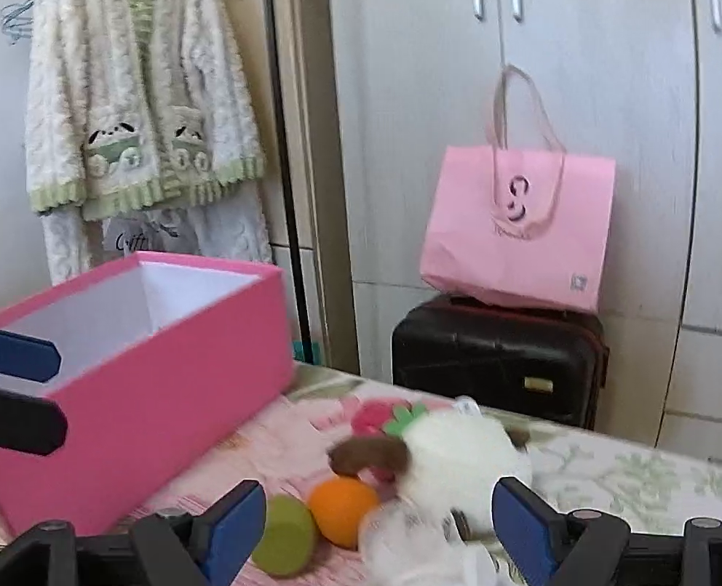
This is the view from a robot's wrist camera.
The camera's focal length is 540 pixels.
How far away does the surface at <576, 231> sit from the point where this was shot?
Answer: 80.4 cm
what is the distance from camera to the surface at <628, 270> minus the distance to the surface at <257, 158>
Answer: -32.0 cm
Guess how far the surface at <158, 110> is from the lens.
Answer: 108.0 cm
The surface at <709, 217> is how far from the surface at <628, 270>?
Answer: 18.4 cm
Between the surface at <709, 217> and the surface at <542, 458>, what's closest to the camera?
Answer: the surface at <542, 458>
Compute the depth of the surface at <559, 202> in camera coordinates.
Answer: 82.3 cm
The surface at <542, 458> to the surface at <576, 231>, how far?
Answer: 54.1 cm
